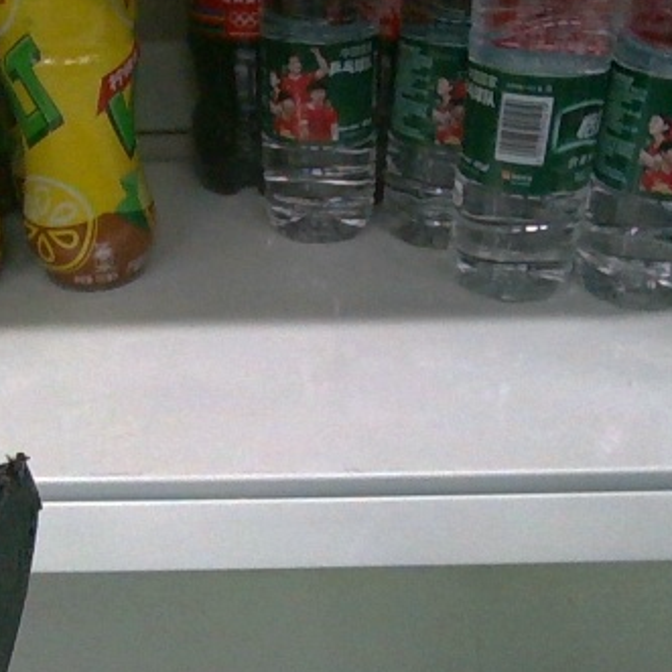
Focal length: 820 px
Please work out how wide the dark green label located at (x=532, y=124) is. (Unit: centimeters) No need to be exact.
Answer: 6 centimetres
